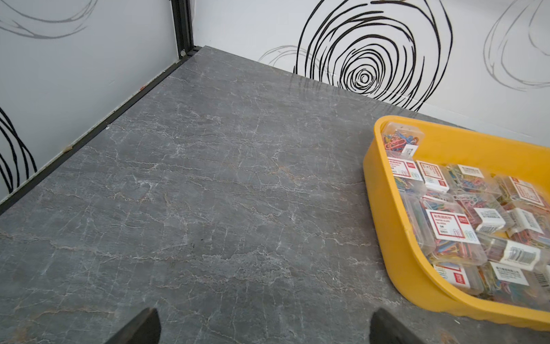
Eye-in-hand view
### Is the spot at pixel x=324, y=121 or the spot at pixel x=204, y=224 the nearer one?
The spot at pixel x=204, y=224

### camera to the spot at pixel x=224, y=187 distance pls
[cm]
29.9 cm

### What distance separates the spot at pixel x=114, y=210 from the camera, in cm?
25.1 cm

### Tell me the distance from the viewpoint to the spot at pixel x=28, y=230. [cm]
21.9 cm

